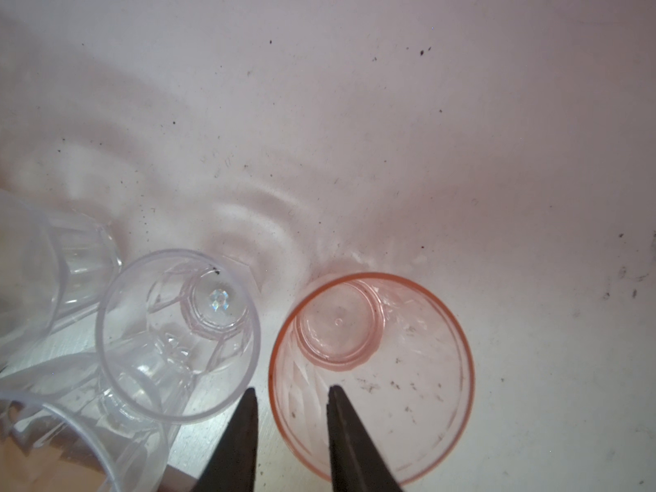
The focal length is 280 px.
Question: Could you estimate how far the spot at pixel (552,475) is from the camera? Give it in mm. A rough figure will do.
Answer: 199 mm

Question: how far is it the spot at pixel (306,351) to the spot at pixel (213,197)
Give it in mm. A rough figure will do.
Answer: 109 mm

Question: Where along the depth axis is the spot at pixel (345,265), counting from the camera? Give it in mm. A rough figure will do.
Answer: 178 mm

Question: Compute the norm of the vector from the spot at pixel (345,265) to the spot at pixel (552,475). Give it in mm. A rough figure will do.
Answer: 183 mm

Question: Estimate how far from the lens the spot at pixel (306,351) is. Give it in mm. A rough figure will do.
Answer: 175 mm

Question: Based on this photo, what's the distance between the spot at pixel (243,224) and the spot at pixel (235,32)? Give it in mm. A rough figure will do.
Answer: 113 mm

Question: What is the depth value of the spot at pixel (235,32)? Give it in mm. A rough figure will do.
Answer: 165 mm

